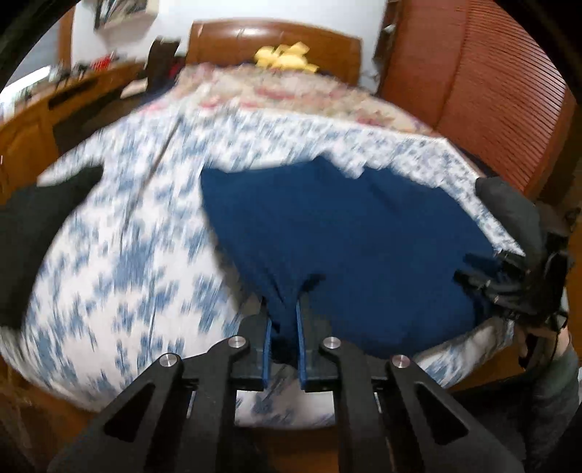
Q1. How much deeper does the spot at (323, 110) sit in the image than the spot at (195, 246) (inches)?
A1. 18.7

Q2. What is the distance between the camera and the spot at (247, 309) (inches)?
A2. 7.4

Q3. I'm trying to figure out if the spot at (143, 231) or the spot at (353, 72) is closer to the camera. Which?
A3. spot at (143, 231)

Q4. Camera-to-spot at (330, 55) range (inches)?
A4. 49.7

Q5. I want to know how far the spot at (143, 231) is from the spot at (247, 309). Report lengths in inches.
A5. 6.3

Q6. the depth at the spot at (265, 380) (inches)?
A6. 2.6

